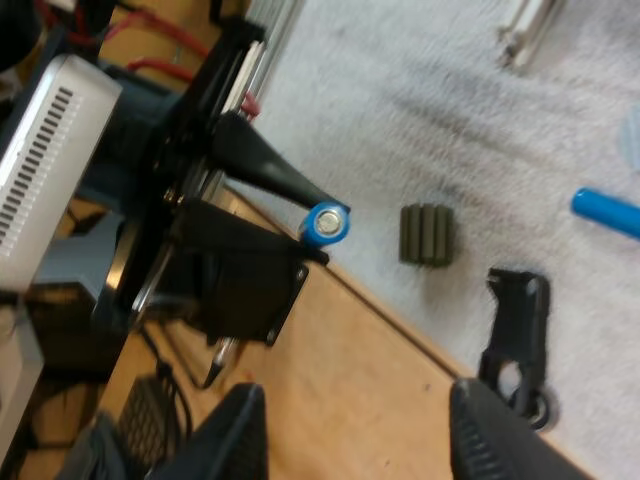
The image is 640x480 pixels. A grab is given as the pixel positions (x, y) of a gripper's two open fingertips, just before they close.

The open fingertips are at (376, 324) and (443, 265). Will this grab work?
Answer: No

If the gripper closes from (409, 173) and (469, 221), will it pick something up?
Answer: No

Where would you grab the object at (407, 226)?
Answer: [[411, 200], [467, 280]]

